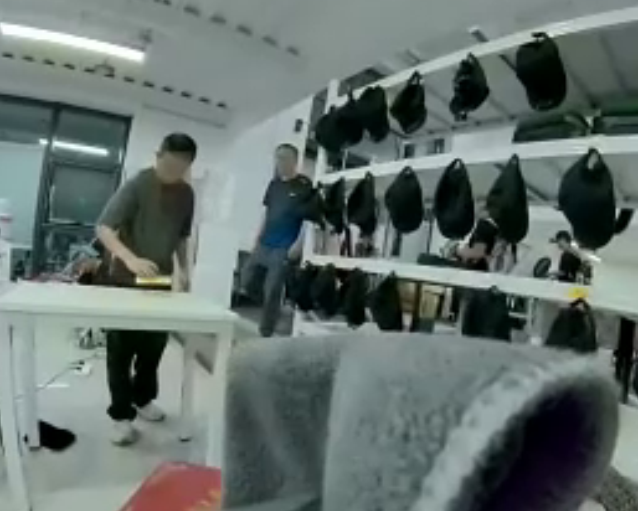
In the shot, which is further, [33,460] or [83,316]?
[33,460]

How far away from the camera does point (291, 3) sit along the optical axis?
2676 millimetres

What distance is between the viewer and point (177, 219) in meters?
1.905

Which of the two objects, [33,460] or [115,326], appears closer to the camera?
[115,326]

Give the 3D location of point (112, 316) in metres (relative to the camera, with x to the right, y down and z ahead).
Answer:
(-0.672, 0.183, 1.133)

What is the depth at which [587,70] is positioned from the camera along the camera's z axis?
3.855 feet

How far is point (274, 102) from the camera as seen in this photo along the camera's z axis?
4325mm

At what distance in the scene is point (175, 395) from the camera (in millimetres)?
2381

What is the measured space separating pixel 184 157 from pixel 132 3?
195.3 centimetres

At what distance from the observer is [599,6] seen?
5.696 feet

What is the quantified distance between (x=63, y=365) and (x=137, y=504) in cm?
285.3

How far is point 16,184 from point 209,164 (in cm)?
237.6

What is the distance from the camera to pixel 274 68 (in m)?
3.369

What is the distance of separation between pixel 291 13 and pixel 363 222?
2197 millimetres

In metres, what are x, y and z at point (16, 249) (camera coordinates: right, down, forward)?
(-3.604, -0.177, 3.870)

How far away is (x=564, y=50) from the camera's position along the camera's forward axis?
110.4cm

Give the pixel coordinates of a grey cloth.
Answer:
[415,479]

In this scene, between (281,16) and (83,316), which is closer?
(83,316)
